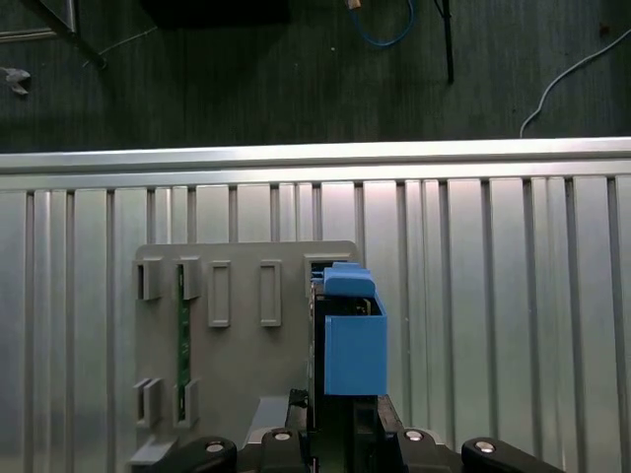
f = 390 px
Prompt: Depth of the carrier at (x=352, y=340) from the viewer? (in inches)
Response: Around 4.8 inches.

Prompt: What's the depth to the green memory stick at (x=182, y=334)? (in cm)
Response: I'd estimate 34.1 centimetres.

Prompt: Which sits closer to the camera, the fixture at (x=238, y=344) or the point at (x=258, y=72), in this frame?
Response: Pretty sure it's the fixture at (x=238, y=344).

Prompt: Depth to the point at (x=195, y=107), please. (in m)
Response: The camera is 1.235 metres from the point at (x=195, y=107).

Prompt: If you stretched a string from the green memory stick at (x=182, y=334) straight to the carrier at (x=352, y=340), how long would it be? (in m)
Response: Straight line: 0.260 metres.

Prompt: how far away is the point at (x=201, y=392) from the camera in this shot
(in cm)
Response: Close to 35.6 centimetres.

